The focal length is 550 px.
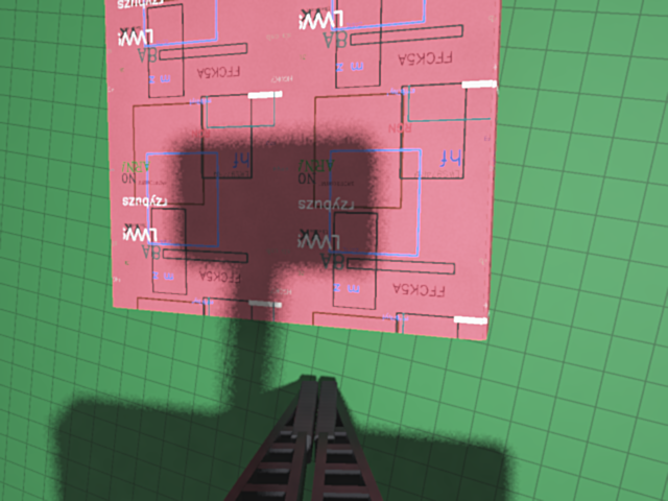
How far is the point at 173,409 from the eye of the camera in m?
0.209

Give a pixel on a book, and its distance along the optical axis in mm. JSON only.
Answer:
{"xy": [305, 160], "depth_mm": 167}

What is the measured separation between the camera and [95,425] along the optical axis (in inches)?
8.73

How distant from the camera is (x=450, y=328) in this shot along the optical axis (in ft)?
0.517

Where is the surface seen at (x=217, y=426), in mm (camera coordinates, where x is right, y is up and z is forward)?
(-43, -65, 204)

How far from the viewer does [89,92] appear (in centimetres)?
20.9

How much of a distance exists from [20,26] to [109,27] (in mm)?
58

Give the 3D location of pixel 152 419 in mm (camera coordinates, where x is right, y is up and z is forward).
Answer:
(-70, -65, 213)

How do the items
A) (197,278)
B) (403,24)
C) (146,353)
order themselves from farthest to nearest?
(146,353) > (197,278) > (403,24)

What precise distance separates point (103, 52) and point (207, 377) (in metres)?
0.126

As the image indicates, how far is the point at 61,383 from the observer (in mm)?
226

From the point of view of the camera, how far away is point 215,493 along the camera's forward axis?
0.677 ft

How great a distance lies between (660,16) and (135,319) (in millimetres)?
196

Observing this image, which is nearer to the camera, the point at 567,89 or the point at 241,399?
the point at 567,89

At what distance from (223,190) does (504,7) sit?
3.94 inches

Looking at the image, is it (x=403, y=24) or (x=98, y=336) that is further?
(x=98, y=336)

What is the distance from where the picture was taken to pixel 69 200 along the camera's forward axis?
216mm

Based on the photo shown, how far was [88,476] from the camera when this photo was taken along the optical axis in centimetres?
22.5
